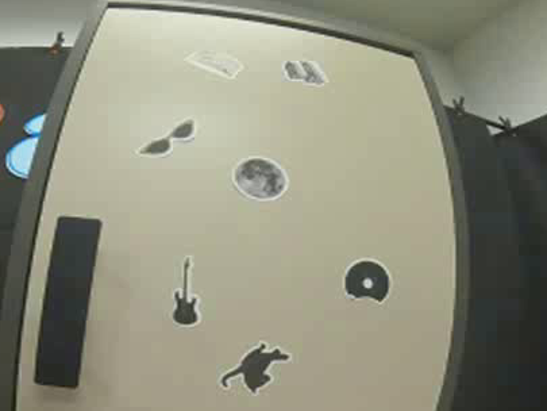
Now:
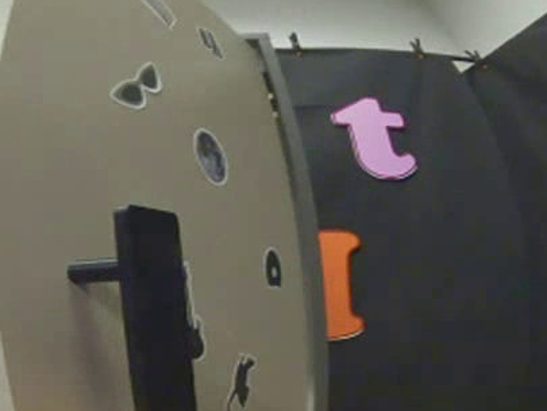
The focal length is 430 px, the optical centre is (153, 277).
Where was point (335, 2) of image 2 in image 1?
hidden
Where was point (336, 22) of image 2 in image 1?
hidden
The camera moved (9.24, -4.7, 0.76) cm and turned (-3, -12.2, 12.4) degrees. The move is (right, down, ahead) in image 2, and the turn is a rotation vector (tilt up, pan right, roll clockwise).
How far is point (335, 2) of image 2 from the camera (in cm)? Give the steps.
In image 1: hidden, so can't triangulate
Depth by eye ≈ 143.8 cm
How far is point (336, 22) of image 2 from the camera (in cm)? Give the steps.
In image 1: hidden, so can't triangulate
Depth by eye ≈ 143.7 cm
